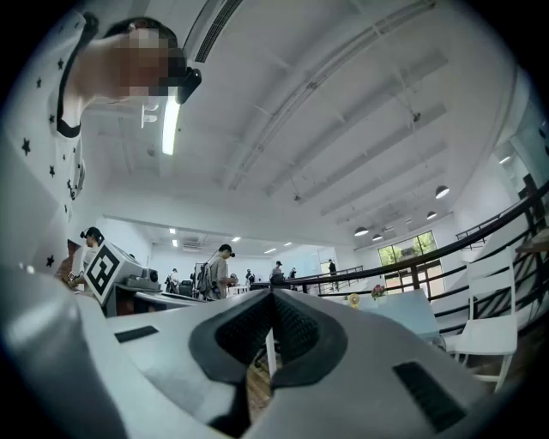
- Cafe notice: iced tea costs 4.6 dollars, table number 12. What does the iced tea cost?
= 4.6 dollars
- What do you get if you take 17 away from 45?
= 28
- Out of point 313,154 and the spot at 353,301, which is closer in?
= spot at 353,301
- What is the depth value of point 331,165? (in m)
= 3.19
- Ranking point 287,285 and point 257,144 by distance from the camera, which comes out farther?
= point 257,144
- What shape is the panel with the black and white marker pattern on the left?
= Roughly square
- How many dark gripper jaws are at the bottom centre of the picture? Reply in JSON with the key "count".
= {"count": 2}
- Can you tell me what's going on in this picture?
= A fisheye view past a gripper shows a bright white room with a dark curved railing, a white chair and several people, one of them leaning in close wearing a star-patterned top.
